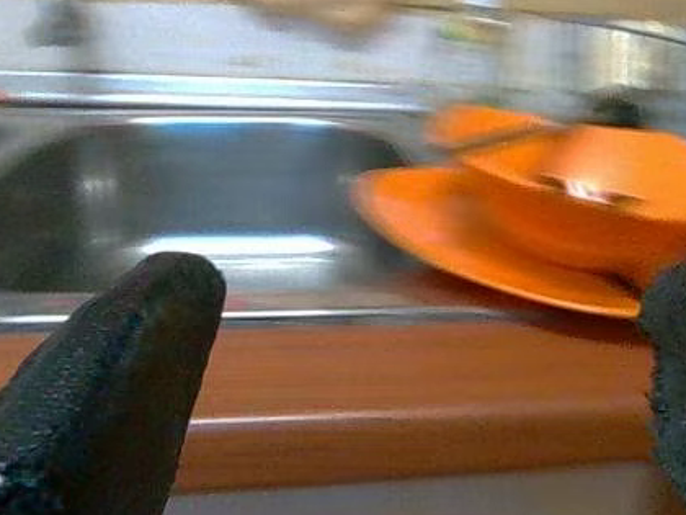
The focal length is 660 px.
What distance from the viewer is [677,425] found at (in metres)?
0.087

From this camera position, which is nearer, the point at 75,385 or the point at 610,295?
the point at 75,385

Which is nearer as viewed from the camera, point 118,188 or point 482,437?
point 482,437

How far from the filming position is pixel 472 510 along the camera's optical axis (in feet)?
0.992

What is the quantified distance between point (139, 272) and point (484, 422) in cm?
20.0

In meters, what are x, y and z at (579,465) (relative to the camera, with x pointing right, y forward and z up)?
(0.098, 0.271, -0.086)

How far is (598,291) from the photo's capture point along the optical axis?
33.4 cm

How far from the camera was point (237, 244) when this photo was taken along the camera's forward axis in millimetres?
693

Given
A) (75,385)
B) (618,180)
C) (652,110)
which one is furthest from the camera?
(652,110)

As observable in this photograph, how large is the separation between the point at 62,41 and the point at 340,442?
56.7 cm

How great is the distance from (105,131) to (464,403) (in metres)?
0.491

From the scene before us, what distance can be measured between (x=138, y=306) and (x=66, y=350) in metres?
0.011

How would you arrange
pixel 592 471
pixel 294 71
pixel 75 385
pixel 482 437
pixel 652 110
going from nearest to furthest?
pixel 75 385 → pixel 482 437 → pixel 592 471 → pixel 652 110 → pixel 294 71

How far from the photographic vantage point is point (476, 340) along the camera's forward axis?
305 mm

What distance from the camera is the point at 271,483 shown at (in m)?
0.256

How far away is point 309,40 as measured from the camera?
0.712 meters

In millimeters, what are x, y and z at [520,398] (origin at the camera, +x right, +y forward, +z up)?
(73, 269, -57)

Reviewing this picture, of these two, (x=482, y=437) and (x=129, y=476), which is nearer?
(x=129, y=476)

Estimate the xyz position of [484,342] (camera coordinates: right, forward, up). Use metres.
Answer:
(0.066, 0.304, -0.039)

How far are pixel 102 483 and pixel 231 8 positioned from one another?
69.7 cm

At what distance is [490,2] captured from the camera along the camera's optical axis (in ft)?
1.978

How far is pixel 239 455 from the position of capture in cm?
25.1

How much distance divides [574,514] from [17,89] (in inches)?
25.57
